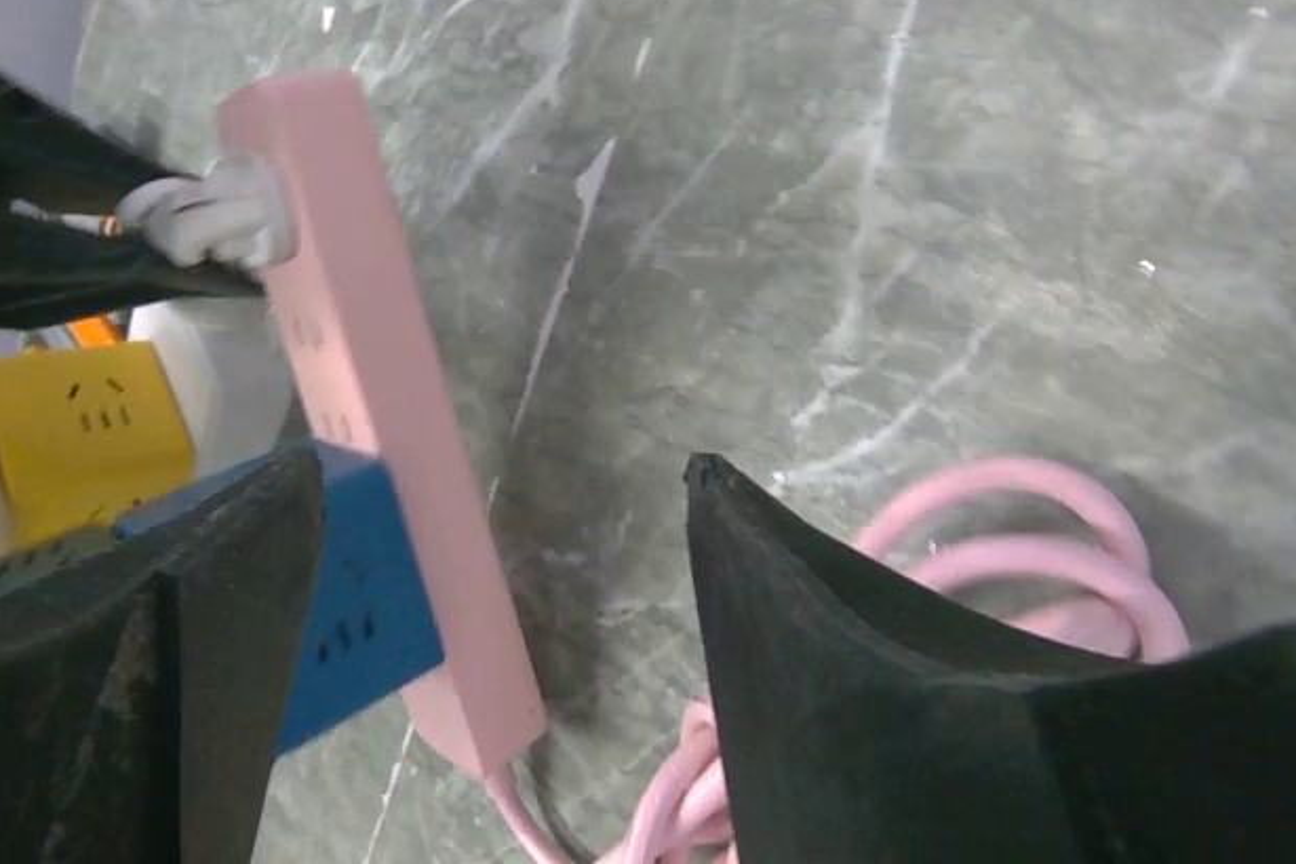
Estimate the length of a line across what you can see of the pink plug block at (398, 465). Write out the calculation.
Actual span ≈ 19.5 cm
Edges: (282, 79), (490, 769)
Span in the image = √((490 - 282)² + (769 - 79)²) = 721 px
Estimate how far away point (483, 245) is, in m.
0.31
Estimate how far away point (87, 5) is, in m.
0.61
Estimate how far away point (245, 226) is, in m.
0.22
